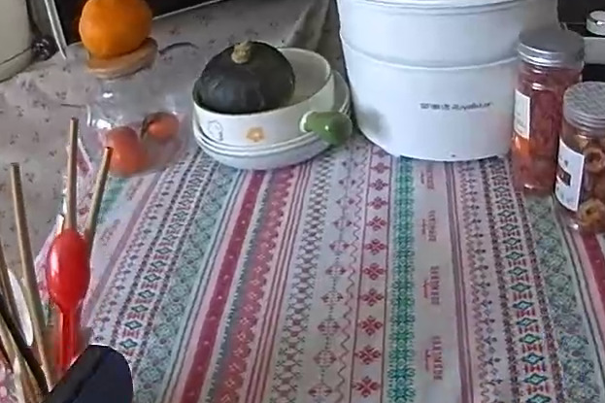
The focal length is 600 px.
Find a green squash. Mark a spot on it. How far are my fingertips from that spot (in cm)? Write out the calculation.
Where the fingertips would meet: pixel (389, 342), depth ~ 12.9 cm
Green squash: pixel (248, 75), depth ~ 57.2 cm
Ahead = object depth - fingertip depth = 57.2 - 12.9 = 44.3 cm
Right of the fingertips ~ -13.5 cm
Down from the fingertips ~ -13.7 cm
Total distance = sqrt(ahead**2 + right**2 + down**2) = sqrt(44.3**2 + (-13.5)**2 + (-13.7)**2) = 48.3 cm
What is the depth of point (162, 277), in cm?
48.3
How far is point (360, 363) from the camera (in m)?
0.403
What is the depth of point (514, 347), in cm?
40.2
